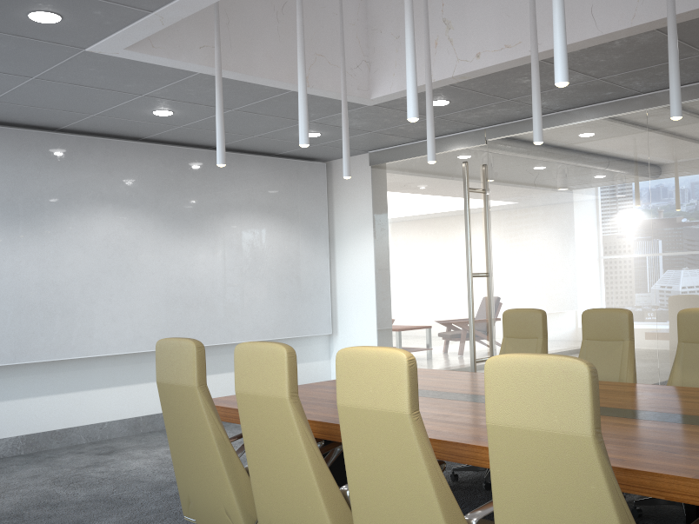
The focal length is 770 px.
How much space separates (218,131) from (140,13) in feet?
3.72

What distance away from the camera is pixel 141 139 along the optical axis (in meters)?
9.29

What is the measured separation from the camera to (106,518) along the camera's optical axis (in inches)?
228

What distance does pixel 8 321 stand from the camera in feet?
26.5

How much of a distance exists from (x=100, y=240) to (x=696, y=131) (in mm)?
6418

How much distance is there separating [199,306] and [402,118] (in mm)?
3427

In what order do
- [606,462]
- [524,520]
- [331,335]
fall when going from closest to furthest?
[606,462] → [524,520] → [331,335]

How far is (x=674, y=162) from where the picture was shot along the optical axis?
7.55 metres

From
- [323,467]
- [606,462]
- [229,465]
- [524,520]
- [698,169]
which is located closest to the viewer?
[606,462]

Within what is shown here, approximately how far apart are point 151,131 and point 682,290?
19.6ft

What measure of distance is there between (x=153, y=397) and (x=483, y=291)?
165 inches

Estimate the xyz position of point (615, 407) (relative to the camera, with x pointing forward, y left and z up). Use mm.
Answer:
(4495, -1564, -855)

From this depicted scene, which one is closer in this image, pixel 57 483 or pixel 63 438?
pixel 57 483

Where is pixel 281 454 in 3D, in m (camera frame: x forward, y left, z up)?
(3.81, 0.34, -0.95)

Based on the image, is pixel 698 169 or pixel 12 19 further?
pixel 698 169

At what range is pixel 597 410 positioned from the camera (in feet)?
8.30

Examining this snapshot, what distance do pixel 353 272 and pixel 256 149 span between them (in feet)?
7.21

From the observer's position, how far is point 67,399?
8.66 meters

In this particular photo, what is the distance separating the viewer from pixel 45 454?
821 centimetres

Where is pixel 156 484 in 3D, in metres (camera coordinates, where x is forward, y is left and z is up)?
(6.75, 1.67, -1.93)

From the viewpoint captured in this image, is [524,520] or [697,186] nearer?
[524,520]

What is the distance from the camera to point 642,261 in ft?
25.6

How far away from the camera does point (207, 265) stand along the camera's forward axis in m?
9.73
